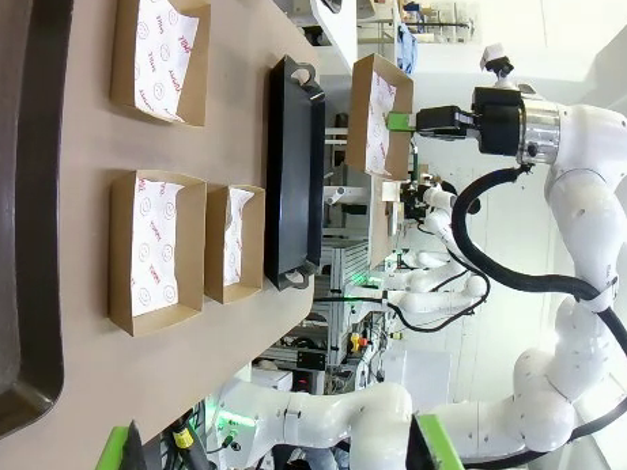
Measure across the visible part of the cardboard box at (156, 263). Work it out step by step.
Real size ≈ 15.5 cm
Opposite edges: (155, 331), (159, 172)
Apparent size = √((159 − 155)² + (331 − 172)²) = 159 px
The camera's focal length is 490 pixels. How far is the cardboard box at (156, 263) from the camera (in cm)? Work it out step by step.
Distance = focal length × real size ÷ apparent size = 490 × 15.5 ÷ 159 = 47.8 cm
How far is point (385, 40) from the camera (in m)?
3.671
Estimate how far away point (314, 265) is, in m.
1.017
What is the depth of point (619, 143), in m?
0.517
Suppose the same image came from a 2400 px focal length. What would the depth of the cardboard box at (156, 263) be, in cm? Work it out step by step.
Distance = focal length × real size ÷ apparent size = 2400 × 15.5 ÷ 159 = 234.0 cm
